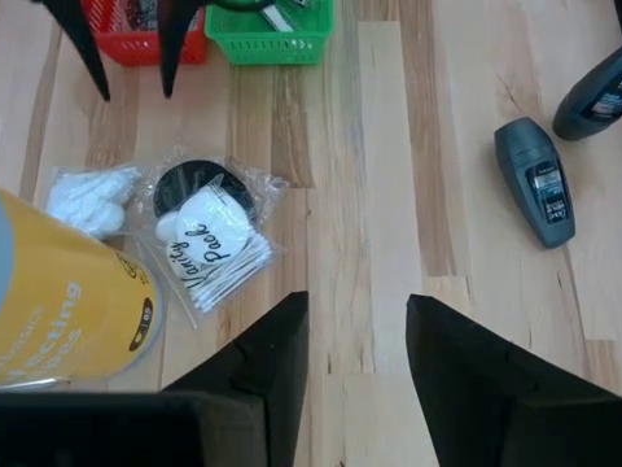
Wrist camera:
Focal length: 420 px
the spot at pixel x=502, y=62 z-depth	0.418 m
the spot at pixel x=371, y=99 camera distance	0.412 m
the spot at pixel x=161, y=103 depth estimate	0.417 m
camera range to the spot at pixel x=394, y=269	0.365 m
viewer distance to the spot at pixel x=46, y=117	0.417 m
